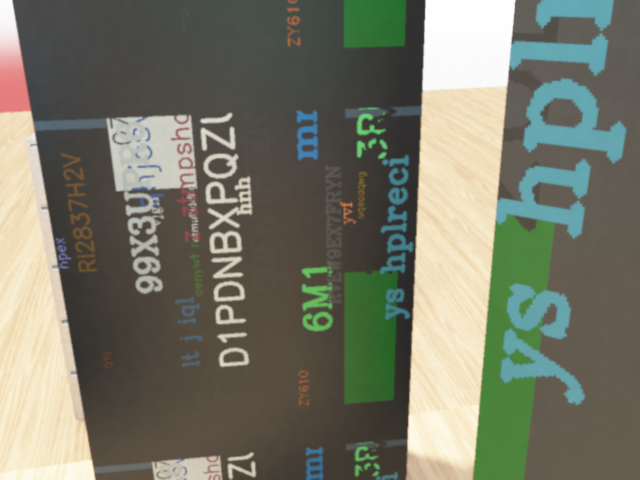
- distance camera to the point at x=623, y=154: 0.095 m.
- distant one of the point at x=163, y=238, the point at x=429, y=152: The point at x=429, y=152.
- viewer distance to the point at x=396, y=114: 0.178 m.
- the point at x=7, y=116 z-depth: 4.123 m.
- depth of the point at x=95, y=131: 0.170 m.
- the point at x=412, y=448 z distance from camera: 0.261 m.
